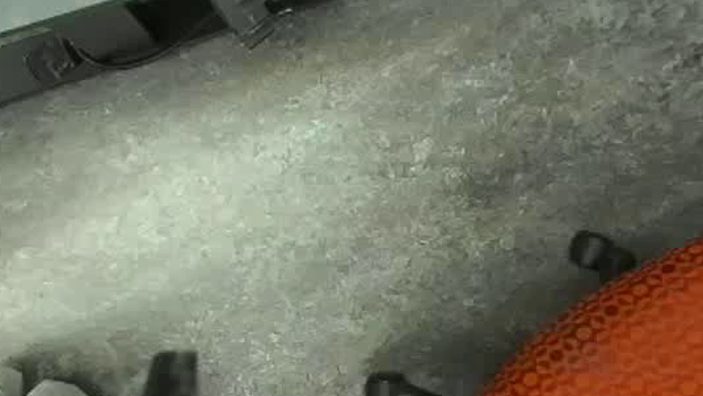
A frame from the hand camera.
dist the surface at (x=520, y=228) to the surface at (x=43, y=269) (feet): 2.4
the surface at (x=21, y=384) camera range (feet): 4.6
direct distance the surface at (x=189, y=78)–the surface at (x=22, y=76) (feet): 0.8
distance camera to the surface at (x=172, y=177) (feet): 4.8
